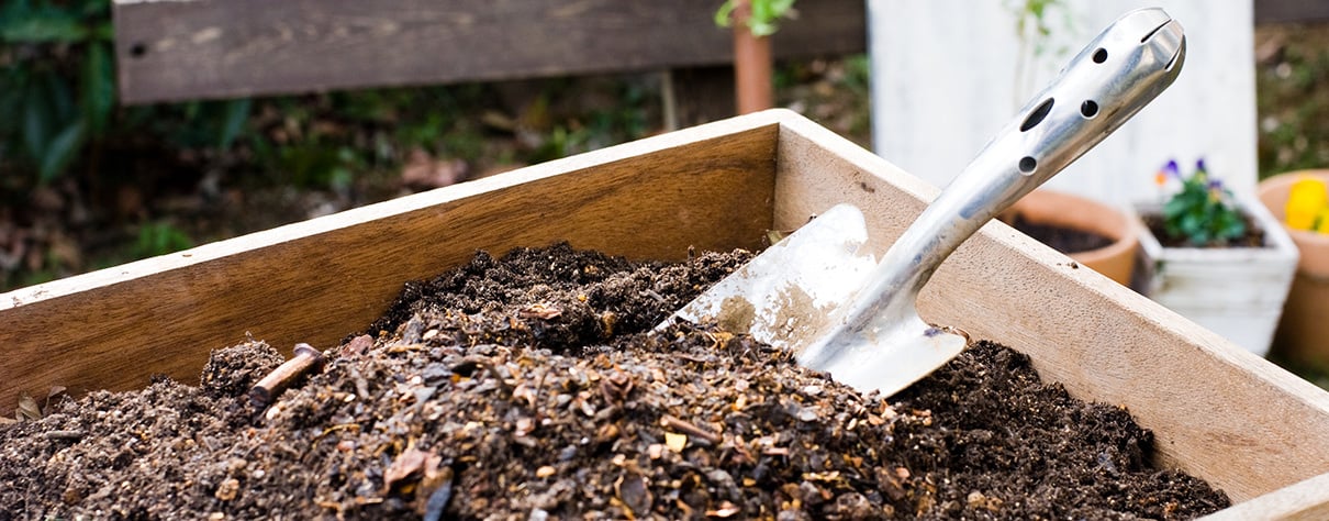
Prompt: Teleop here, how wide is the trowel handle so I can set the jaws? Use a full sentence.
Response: The true width of the trowel handle is 3.0 centimetres.

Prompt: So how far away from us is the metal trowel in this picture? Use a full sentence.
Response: Judging by eye, the metal trowel is 85.1 centimetres from the camera.

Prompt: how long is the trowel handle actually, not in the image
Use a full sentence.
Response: The maximum extent of the trowel handle is roughly 18.7 centimetres.

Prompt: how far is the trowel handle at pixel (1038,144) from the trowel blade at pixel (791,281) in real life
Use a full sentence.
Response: In the real scene, the trowel blade at pixel (791,281) and the trowel handle at pixel (1038,144) are separated by 14.5 centimetres, point to point.

